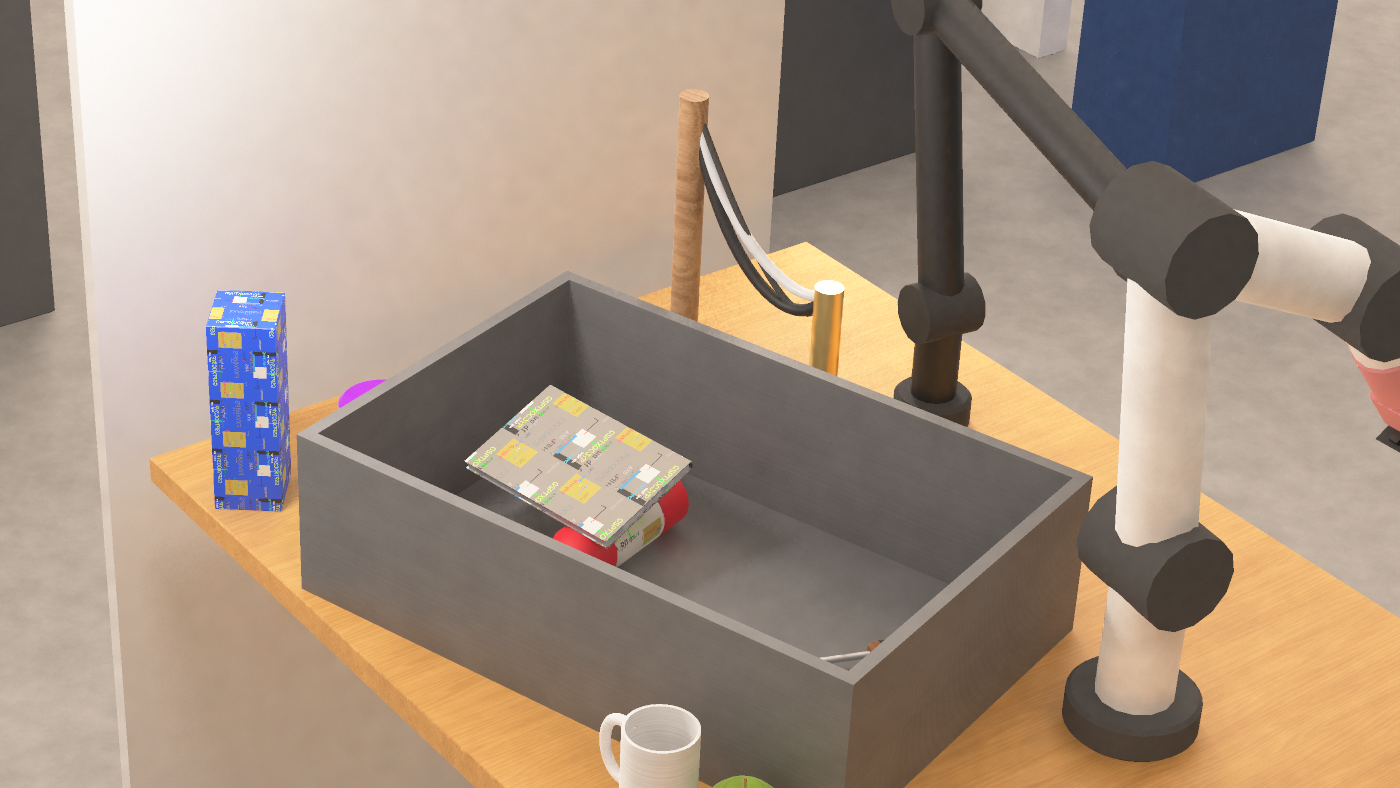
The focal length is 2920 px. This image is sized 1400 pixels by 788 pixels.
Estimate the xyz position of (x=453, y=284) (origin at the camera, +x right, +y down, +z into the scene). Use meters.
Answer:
(-0.267, -0.119, 3.167)

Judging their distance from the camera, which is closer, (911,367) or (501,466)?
(501,466)

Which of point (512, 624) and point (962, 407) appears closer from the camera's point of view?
point (512, 624)

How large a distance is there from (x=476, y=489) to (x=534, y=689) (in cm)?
34.4

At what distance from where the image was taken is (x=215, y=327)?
273.4 centimetres

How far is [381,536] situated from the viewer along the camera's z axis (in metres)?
2.63

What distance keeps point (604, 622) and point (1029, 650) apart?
0.41 meters

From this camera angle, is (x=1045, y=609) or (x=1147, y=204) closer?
(x=1147, y=204)

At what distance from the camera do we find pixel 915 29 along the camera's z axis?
2833mm

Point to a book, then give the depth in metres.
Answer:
(578,466), 2.766 metres

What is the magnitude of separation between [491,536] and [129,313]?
0.58m

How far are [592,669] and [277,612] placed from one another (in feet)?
2.55

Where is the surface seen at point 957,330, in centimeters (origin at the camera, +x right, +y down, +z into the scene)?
(26.0, -6.4, 295.5)

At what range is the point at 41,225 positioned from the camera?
4.43 metres

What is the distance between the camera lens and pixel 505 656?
8.525 ft

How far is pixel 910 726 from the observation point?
2.48 metres

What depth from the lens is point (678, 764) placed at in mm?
2391

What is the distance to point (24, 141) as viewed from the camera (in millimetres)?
4343
